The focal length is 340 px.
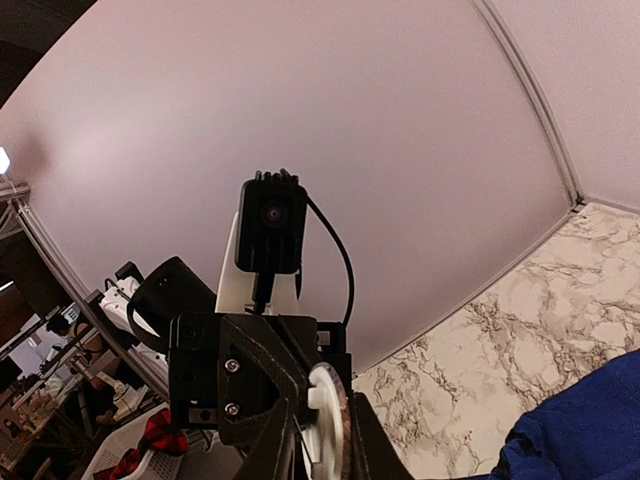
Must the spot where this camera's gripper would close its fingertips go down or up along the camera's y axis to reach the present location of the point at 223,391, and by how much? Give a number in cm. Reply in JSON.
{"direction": "down", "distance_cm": 2.1}

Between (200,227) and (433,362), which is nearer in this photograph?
(433,362)

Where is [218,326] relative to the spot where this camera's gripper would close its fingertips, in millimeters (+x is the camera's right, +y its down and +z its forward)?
(-48, -7, 72)

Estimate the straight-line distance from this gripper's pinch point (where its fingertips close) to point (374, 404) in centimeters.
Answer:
50.6

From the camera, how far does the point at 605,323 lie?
0.346m

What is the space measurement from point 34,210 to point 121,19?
1.455ft

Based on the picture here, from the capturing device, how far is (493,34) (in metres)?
0.556

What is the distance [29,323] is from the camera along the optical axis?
292.6cm

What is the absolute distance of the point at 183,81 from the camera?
1.810 ft

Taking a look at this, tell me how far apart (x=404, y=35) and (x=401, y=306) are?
0.530 m

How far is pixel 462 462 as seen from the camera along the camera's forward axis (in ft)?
1.110

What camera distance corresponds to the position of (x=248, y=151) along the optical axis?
0.590 m

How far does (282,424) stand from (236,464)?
2.167ft

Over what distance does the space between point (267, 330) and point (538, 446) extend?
342 mm

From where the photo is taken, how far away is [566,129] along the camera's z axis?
0.561 meters

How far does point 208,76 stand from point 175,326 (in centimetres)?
52.4

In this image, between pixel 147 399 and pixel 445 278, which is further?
pixel 147 399

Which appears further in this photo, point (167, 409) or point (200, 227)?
point (167, 409)

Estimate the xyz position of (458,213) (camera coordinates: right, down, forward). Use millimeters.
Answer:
(289, -48, 637)

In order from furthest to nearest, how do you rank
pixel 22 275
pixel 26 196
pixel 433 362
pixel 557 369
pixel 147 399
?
pixel 147 399
pixel 22 275
pixel 26 196
pixel 433 362
pixel 557 369

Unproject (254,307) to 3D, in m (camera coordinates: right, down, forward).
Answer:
(-0.033, 0.040, 0.194)

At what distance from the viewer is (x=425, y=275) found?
660 mm

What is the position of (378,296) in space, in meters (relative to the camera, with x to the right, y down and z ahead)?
(0.131, 0.115, 0.664)

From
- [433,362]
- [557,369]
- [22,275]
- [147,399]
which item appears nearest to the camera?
[557,369]

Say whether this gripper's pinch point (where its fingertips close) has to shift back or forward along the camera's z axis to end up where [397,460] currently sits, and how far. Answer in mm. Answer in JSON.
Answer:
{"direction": "back", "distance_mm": 34}

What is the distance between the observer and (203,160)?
58.8 centimetres

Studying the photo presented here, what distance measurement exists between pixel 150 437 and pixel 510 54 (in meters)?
1.094
